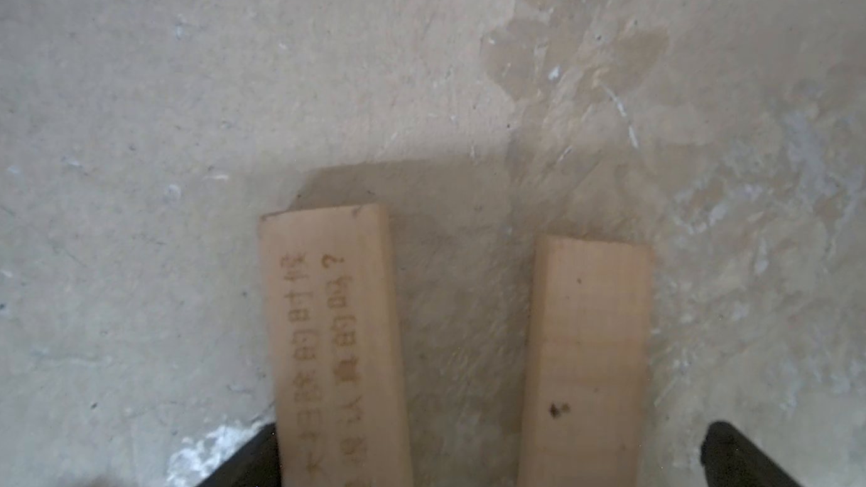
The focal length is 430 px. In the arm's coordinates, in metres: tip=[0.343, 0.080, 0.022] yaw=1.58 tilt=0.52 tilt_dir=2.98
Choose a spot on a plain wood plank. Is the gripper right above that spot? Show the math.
Plain wood plank: at (327, 250)
Where the gripper would land: (487, 427)
Error right in the image ≈ -0.035 m
Error up in the image ≈ 0.041 m
Image right, in the arm's axes = (cos(yaw), sin(yaw)) = (cos(1.58), sin(1.58)) = (-0.009, 1.000)
Image up, in the arm's axes = (-sin(yaw), cos(yaw)) = (-1.000, -0.009)
Move = error right * image right + error up * image up = -0.035 * (-0.009, 1.000) + 0.041 * (-1.000, -0.009) = (-0.041, -0.035) m
Target = tip + move = (0.343, 0.080) + (-0.041, -0.035) = (0.302, 0.045) m
Distance to move = sqrt((-0.041)^2 + (-0.035)^2) = 0.054 m
Lined up (within 0.02 m)? 0.054 >= 0.02, so no
